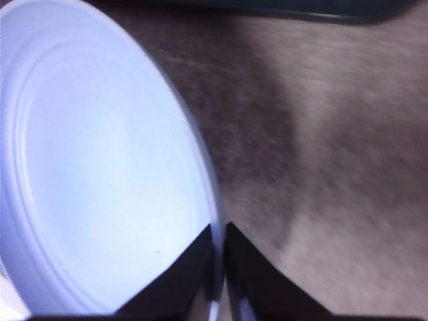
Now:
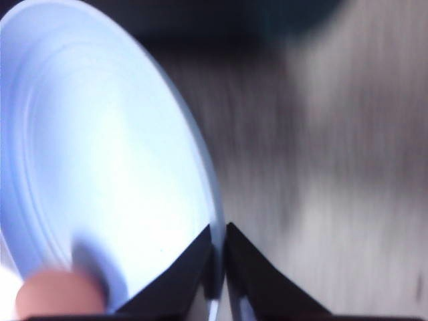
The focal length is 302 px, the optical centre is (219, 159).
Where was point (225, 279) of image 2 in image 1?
on the gripper
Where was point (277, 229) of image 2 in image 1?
[308, 220]
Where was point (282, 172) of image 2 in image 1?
[325, 155]
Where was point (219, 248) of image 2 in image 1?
on the gripper
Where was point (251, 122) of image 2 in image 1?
[296, 95]
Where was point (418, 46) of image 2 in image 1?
out of view
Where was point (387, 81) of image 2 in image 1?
out of view
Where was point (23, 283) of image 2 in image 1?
out of view
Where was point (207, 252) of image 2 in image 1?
on the gripper
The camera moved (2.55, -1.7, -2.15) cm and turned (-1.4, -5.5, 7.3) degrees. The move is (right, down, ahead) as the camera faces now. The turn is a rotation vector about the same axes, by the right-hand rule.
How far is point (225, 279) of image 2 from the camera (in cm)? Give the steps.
In image 1: it moves with the camera, so can't triangulate
Depth by eye ≈ 11.1 cm
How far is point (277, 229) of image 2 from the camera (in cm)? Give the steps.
In image 1: (308, 220)
Lens distortion: small
Corrected for the turn = (308, 220) rotated by (1.4, 5.5, -7.3) degrees = (347, 200)
Parallax in x = 347 - 277 = 70 px
Pixels from centre = 347 - 219 = 128 px
Depth = (focal length * move right - pixels from centre * move ahead) / parallax = (302 * 2.55 - 128 * (-2.15)) / 70 = (770.1 - (-275.2)) / 70 = 1045.3 / 70 = 14.9 cm
